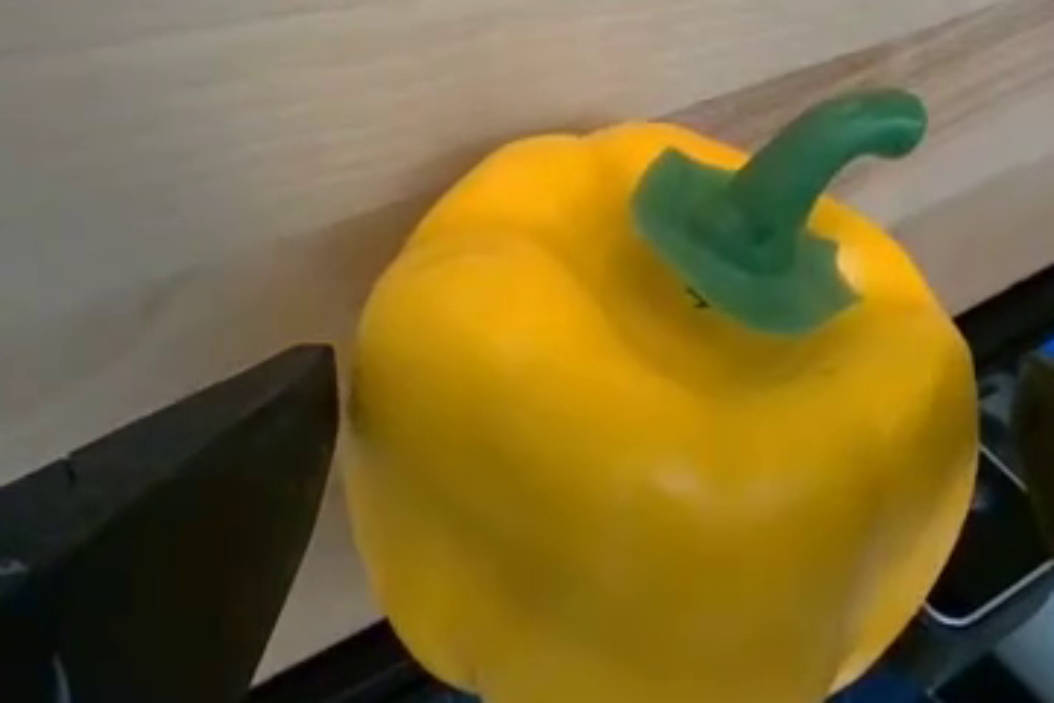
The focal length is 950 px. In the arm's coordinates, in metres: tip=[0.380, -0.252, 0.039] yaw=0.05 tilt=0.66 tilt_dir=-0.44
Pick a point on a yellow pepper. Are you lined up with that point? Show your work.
Yellow pepper: at (660, 434)
Going straight down, the gripper lands at: (649, 381)
Error right in the picture ≈ -0.010 m
Error up in the picture ≈ 0.008 m (as if seen from straight overhead; perspective puts the point's pixel below the landing spot)
Picture right, in the arm's axes = (cos(yaw), sin(yaw)) = (cos(0.05), sin(0.05)) = (0.999, 0.050)
Picture up, in the arm's axes = (-sin(yaw), cos(yaw)) = (-0.050, 0.999)
Move = error right · picture right + error up · picture up = -0.010 · (0.999, 0.050) + 0.008 · (-0.050, 0.999) = (-0.010, 0.007) m
New position = tip + move = (0.380, -0.252) + (-0.010, 0.007) = (0.370, -0.245) m
Distance to move = √((-0.010)² + 0.007²) = 0.012 m
Lined up (within 0.02 m)? 0.012 < 0.02, so yes
